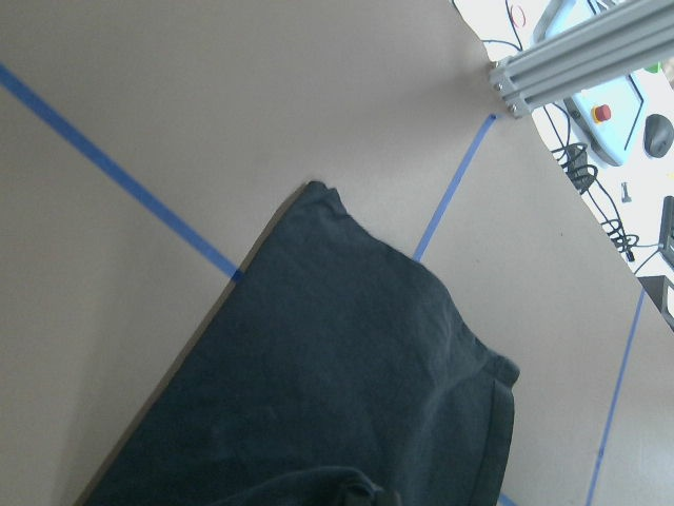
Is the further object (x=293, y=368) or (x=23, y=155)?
(x=293, y=368)

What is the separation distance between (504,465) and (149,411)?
1.180ft

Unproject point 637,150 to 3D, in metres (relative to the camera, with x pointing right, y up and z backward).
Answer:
(0.631, 0.222, -1.027)

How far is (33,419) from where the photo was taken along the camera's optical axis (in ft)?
0.935

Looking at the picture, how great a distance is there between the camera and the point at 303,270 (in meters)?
0.401

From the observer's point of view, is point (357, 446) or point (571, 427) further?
point (571, 427)

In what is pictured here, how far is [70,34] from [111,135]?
0.228ft

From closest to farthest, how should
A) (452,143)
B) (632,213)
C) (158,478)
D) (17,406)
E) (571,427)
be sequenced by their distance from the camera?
1. (17,406)
2. (158,478)
3. (452,143)
4. (571,427)
5. (632,213)

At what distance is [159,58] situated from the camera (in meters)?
0.353

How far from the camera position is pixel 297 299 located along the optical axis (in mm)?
395

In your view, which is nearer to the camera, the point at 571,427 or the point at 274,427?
the point at 274,427

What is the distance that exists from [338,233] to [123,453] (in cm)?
23.0

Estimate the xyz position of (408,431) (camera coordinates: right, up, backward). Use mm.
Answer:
(64, -159, -444)

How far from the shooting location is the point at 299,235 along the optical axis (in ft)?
1.317

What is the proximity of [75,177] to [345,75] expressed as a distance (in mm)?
252

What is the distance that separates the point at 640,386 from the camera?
71.5 centimetres

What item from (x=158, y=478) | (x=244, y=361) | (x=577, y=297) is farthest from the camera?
(x=577, y=297)

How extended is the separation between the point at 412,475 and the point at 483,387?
4.83 inches

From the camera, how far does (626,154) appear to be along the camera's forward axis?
921mm

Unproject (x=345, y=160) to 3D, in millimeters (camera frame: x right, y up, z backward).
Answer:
(8, 85, -440)

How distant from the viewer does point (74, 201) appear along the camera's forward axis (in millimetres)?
311

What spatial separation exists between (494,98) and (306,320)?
1.191ft

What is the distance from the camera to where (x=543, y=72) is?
52.4cm
